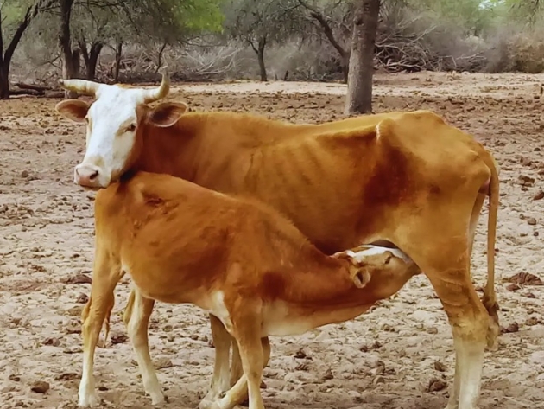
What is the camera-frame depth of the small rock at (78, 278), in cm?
753.1
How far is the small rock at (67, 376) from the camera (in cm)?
546.5
